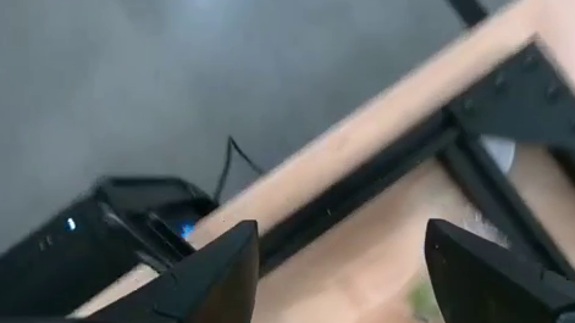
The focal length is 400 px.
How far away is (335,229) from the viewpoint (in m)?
0.228

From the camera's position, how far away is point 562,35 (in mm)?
221

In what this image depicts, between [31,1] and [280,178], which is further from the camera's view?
[31,1]

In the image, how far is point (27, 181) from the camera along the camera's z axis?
1151mm

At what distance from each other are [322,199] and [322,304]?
64 mm

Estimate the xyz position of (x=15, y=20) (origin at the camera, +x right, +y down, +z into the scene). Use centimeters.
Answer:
(-79.0, -41.1, 119.2)

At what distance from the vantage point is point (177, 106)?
112.5 cm

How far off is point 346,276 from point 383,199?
50mm

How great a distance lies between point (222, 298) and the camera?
74 mm

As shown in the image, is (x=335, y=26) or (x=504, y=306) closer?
(x=504, y=306)

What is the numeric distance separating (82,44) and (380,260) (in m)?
1.206

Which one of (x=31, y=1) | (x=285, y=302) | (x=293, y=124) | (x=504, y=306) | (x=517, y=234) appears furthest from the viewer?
(x=31, y=1)

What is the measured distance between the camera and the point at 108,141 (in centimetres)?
113.8

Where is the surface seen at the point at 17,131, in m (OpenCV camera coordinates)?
(-0.769, -0.086, 1.166)

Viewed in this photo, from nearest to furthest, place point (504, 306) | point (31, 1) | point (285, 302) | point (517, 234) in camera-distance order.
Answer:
point (504, 306) < point (517, 234) < point (285, 302) < point (31, 1)

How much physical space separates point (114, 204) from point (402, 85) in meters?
0.169

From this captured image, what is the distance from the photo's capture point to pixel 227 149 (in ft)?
3.615

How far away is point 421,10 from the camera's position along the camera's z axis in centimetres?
107.5

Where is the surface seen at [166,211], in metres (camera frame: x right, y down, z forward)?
(-0.068, 0.028, 0.226)

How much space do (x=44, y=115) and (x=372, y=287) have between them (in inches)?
47.75

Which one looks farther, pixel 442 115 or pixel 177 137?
pixel 177 137

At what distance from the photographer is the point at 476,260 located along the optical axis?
0.077 meters

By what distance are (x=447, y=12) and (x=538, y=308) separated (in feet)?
3.829
